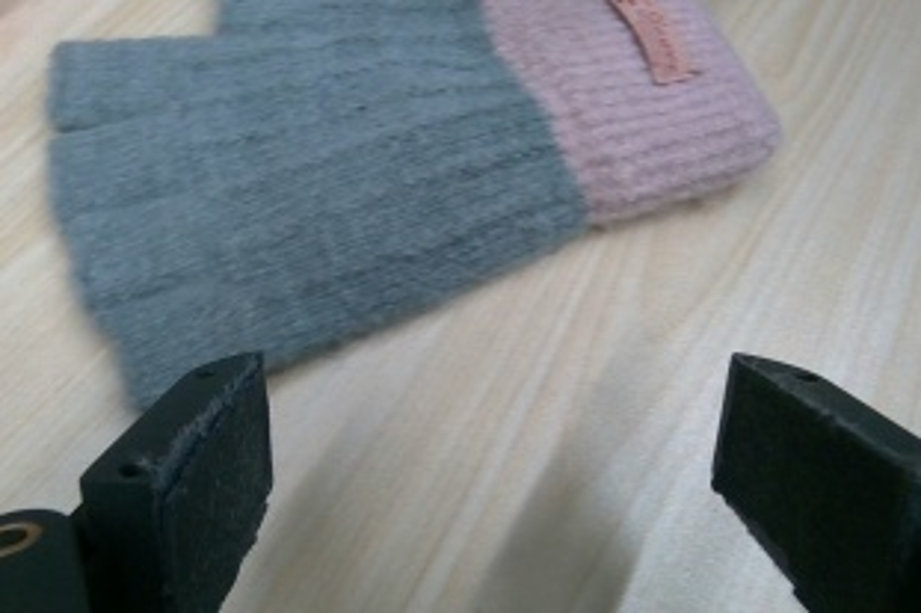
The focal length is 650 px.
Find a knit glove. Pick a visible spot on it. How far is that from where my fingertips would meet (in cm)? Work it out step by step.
Where the fingertips would meet: pixel (493, 395), depth ~ 11.4 cm
Knit glove: pixel (327, 164), depth ~ 14.6 cm
Ahead = object depth - fingertip depth = 14.6 - 11.4 = 3.2 cm
Right of the fingertips ~ -3.5 cm
Down from the fingertips ~ -5.0 cm
Distance = sqrt(ahead**2 + right**2 + down**2) = sqrt(3.2**2 + (-3.5)**2 + (-5.0)**2) = 6.9 cm
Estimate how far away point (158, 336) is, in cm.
12.8
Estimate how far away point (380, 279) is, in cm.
13.7
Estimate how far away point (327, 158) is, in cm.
14.6
